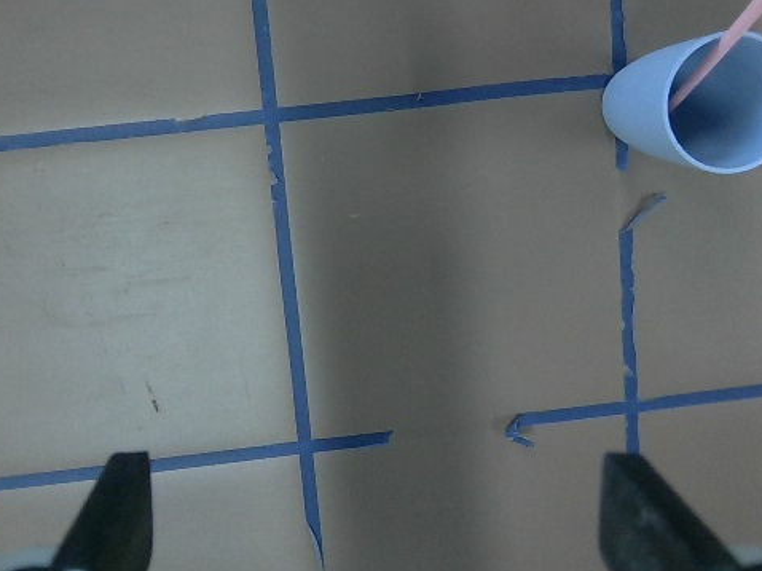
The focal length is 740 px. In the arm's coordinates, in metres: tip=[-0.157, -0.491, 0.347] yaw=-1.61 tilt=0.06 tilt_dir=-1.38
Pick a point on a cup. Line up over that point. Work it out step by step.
Cup: pixel (732, 123)
Going straight down, the gripper lands at: (306, 238)
Offset right in the picture: about 0.262 m
Offset up in the picture: about 0.073 m
Picture right, in the arm's axes = (cos(yaw), sin(yaw)) = (cos(-1.61), sin(-1.61)) = (-0.039, -0.999)
Picture up, in the arm's axes = (-sin(yaw), cos(yaw)) = (0.999, -0.039)
Move = offset right * picture right + offset up * picture up = 0.262 * (-0.039, -0.999) + 0.073 * (0.999, -0.039) = (0.063, -0.265) m
Target = tip + move = (-0.157, -0.491) + (0.063, -0.265) = (-0.094, -0.756) m
Distance to move = sqrt(0.063^2 + (-0.265)^2) = 0.272 m
Already lined up (within 0.02 m)? 0.272 >= 0.02, so no
